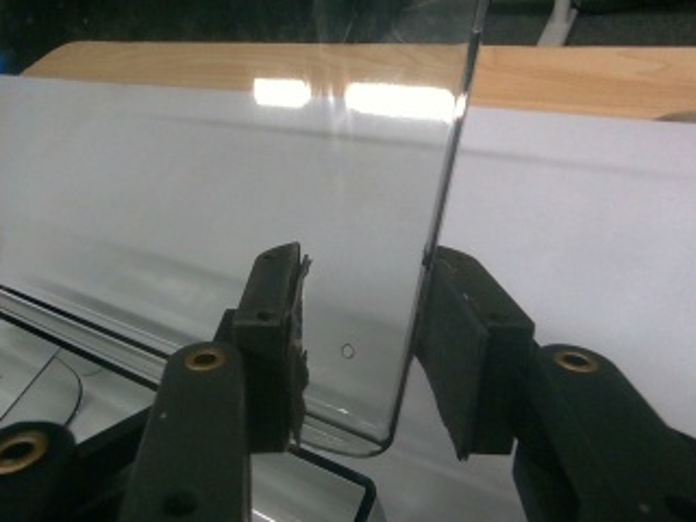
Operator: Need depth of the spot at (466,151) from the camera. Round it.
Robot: 22 centimetres
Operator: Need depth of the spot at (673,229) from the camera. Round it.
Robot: 18 centimetres
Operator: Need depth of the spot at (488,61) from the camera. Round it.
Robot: 30 centimetres
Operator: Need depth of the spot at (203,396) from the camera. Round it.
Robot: 6 centimetres
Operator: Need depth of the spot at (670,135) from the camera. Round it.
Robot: 21 centimetres
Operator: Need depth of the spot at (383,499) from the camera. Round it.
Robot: 13 centimetres
